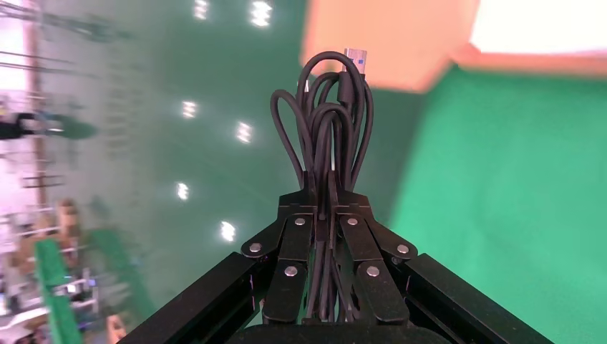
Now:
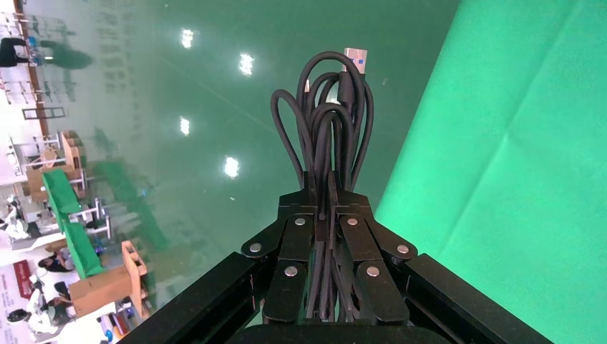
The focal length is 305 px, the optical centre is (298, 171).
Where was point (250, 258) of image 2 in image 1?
on the gripper
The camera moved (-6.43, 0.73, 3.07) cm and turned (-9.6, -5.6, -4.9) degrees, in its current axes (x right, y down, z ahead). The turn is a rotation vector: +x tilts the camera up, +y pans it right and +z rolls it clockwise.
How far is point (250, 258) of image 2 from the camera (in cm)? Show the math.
Same point in image 1: it moves with the camera, so can't triangulate
Depth ≈ 10.1 cm
